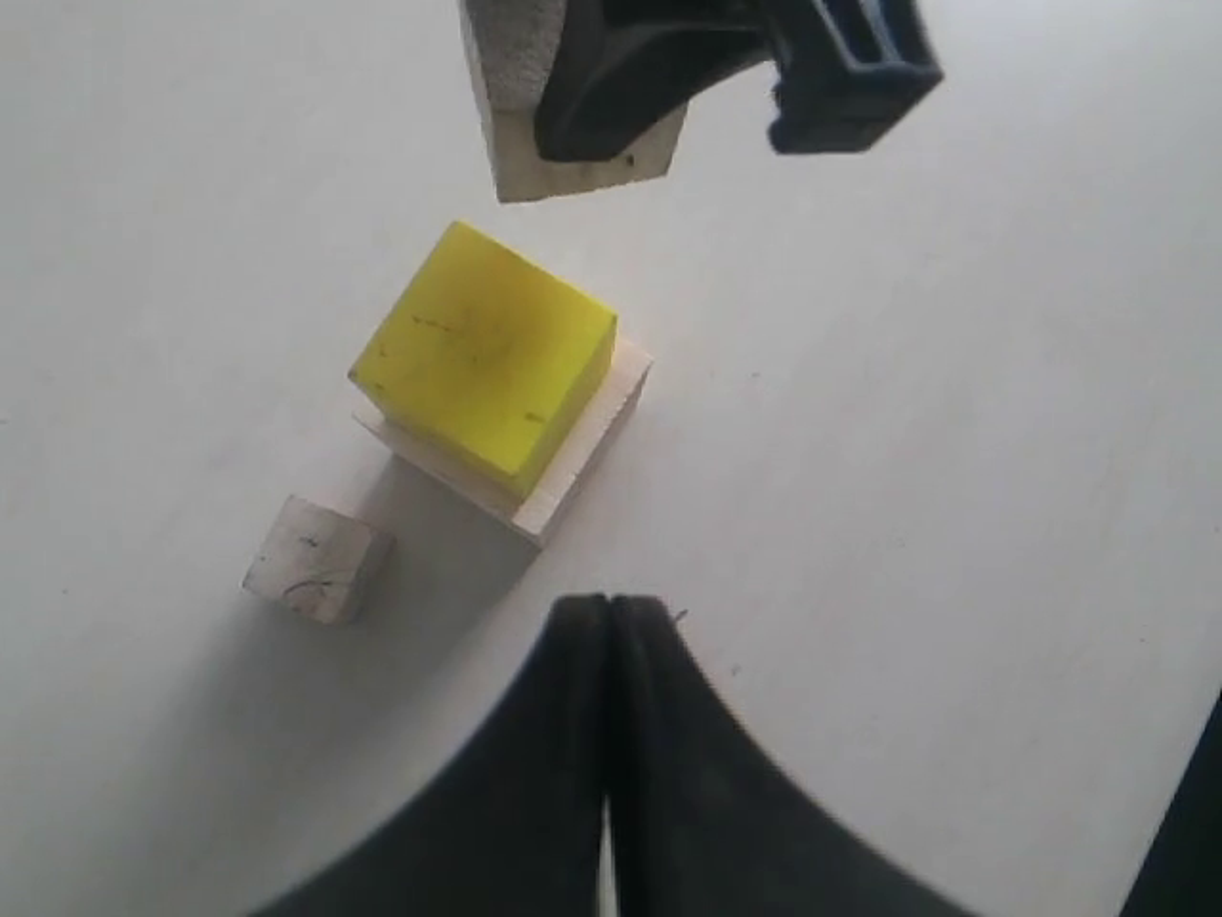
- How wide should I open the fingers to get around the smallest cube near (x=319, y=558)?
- 4.4 cm.
